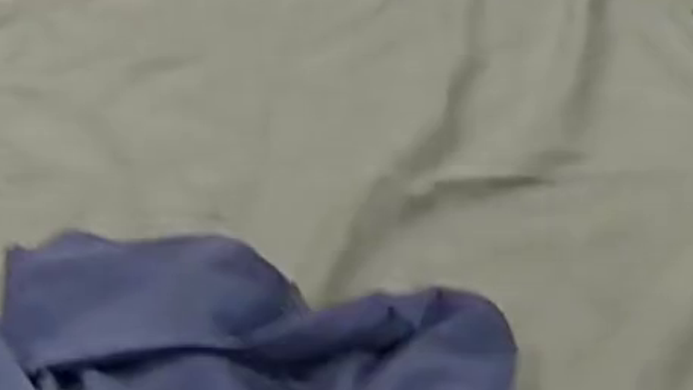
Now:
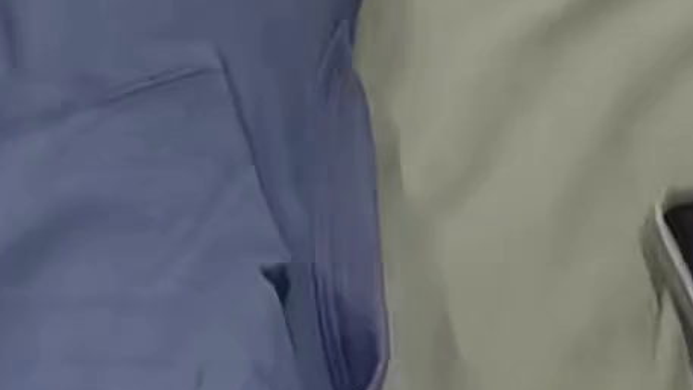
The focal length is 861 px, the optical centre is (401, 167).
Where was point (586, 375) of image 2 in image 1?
out of view
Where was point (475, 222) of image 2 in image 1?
out of view
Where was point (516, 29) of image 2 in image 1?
out of view
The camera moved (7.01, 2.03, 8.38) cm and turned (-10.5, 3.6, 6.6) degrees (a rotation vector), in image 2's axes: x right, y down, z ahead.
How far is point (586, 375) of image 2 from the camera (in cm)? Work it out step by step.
Same point in image 1: out of view, so can't triangulate
Depth by eye ≈ 20.7 cm
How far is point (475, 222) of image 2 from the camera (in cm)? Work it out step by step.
Same point in image 1: out of view, so can't triangulate
Depth by eye ≈ 24.4 cm
